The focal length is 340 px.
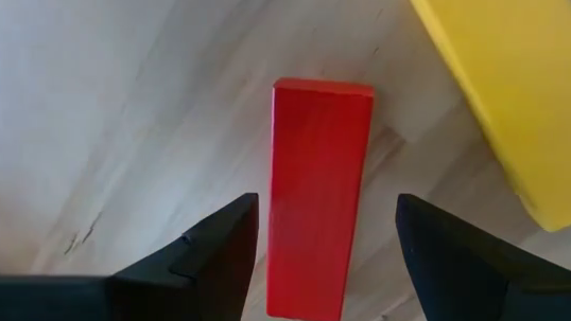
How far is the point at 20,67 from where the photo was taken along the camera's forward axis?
122 mm

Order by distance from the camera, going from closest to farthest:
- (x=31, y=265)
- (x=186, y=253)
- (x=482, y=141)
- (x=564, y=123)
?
(x=186, y=253)
(x=564, y=123)
(x=482, y=141)
(x=31, y=265)

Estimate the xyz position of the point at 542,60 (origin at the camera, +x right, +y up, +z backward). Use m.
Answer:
(0.066, 0.025, -0.083)

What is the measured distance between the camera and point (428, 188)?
0.12m

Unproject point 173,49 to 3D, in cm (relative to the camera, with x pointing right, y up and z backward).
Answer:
(-3.6, 3.6, -11.1)

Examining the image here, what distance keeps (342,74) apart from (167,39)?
0.06 meters

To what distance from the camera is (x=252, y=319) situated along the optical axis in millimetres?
157

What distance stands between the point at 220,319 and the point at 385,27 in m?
0.09

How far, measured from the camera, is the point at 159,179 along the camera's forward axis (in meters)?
0.13

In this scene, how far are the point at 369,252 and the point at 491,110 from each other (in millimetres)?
70

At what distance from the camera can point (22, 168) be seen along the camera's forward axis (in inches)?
5.50

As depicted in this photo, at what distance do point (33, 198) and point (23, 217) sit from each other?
0.01 metres

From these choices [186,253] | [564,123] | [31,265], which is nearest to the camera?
[186,253]

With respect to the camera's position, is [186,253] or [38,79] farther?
[38,79]

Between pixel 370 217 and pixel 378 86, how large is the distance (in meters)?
0.05

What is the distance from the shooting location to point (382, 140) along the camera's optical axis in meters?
0.11

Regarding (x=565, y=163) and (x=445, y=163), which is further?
(x=445, y=163)

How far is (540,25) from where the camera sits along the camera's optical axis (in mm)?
80

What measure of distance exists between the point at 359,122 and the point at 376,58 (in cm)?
2.4

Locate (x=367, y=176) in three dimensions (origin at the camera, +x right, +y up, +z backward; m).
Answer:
(0.029, -0.006, -0.120)

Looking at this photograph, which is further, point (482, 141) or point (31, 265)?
point (31, 265)

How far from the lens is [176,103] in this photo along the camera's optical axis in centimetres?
11.9

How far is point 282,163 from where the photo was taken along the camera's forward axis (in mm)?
105
